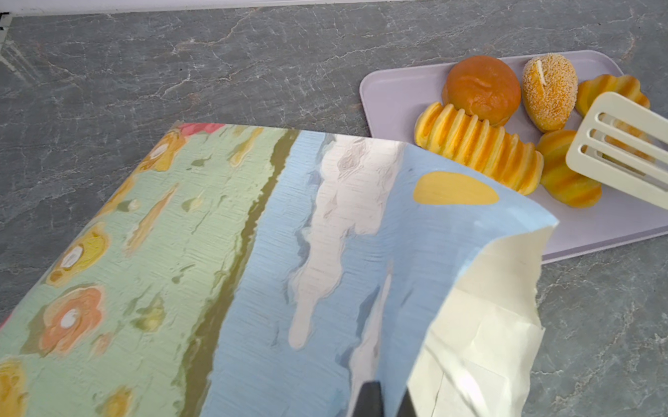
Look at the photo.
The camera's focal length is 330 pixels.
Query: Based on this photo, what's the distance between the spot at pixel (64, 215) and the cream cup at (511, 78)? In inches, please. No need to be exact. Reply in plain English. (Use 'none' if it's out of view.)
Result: none
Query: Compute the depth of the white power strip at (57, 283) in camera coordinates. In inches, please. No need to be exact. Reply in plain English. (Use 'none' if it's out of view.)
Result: none
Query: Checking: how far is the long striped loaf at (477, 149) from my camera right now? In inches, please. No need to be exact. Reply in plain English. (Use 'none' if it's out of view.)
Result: The camera sees the long striped loaf at (477, 149) at a depth of 14 inches.
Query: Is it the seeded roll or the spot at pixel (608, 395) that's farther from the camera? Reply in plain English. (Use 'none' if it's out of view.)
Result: Between the seeded roll and the spot at pixel (608, 395), the one lying at greater depth is the seeded roll.
